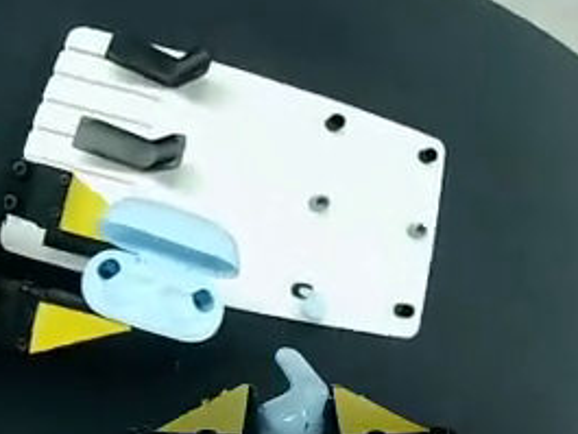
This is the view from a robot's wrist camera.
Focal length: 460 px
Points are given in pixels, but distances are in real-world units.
Measure how far the spot at pixel (459, 247) and the spot at pixel (5, 406) are from each other.
about 14.2 inches
What depth does the camera see the spot at pixel (358, 304) at?
about 12.5 inches
From where the camera stands, is the spot at pixel (459, 247) or the spot at pixel (27, 214) closer?
the spot at pixel (27, 214)
Order the spot at pixel (476, 330) and the spot at pixel (9, 391) by distance to the camera: which is closest?
the spot at pixel (9, 391)
